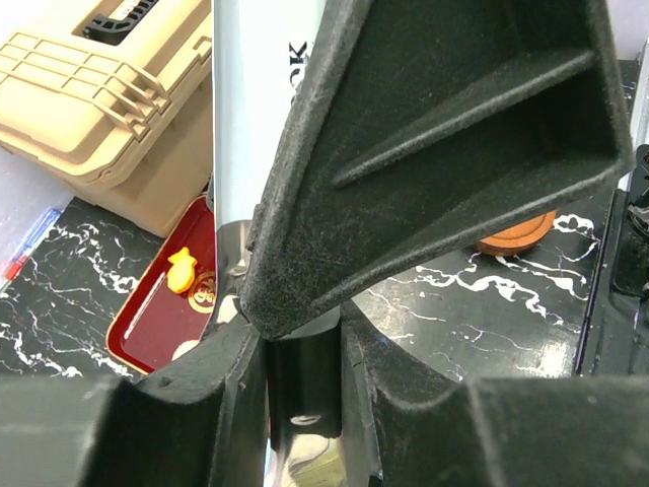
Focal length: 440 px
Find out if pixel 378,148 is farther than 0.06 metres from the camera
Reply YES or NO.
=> YES
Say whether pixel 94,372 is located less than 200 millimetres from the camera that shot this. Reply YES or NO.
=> NO
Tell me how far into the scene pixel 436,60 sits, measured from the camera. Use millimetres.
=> 80
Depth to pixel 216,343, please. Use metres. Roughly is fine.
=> 0.10
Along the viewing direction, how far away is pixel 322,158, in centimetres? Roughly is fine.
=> 8
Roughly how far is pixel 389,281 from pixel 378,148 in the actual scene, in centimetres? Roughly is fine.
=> 44
